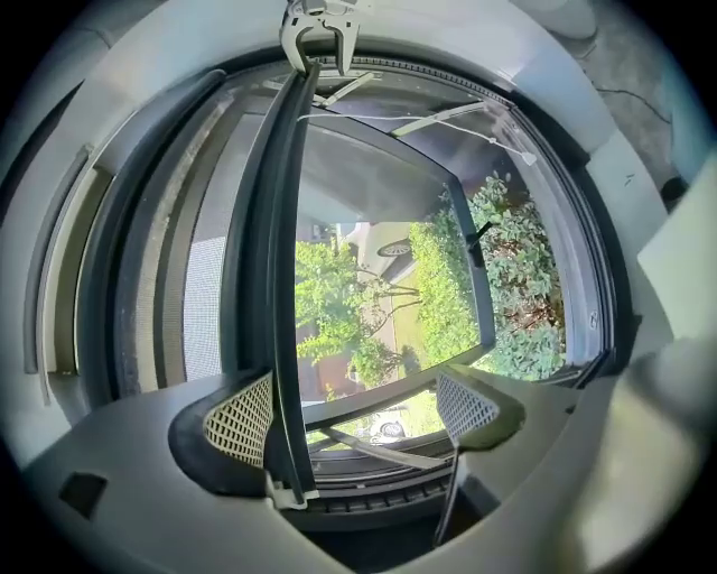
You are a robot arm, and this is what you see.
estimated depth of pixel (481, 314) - 50 cm
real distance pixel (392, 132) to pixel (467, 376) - 61 cm
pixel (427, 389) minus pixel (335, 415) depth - 8 cm
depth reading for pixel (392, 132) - 40 cm
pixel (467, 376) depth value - 7 cm
